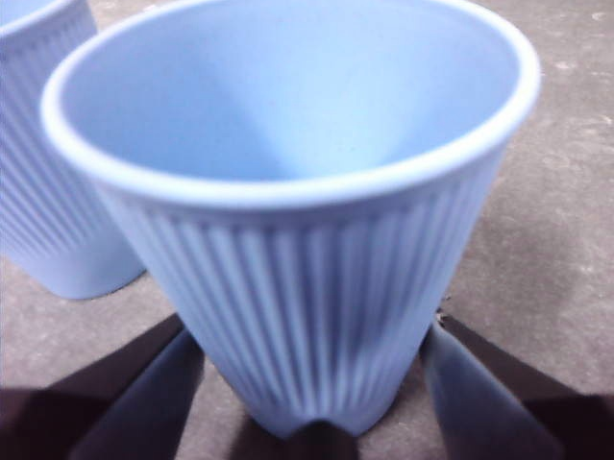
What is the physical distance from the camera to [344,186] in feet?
0.159

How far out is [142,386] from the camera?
0.288 feet

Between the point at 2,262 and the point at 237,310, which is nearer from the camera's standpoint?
the point at 237,310

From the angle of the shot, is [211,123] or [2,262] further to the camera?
[2,262]

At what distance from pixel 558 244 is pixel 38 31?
7.55 inches

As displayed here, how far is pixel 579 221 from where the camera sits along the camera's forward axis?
17.9 centimetres

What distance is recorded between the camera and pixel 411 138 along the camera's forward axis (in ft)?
0.316

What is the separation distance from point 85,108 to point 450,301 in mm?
135

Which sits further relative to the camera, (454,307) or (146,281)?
(146,281)

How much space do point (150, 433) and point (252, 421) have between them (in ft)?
0.178

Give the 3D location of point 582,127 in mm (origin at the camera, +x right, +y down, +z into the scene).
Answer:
(142, -53, 222)

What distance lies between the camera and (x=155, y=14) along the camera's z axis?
0.087 meters

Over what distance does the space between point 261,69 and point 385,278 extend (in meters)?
0.065

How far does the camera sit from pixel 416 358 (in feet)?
0.484

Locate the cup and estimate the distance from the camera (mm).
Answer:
(298, 240), 53 mm

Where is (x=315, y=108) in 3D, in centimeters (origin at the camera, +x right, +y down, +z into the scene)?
(0.2, -3.1, 10.9)

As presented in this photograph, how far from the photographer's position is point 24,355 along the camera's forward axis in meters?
0.174

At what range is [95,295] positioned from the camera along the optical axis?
0.186 metres
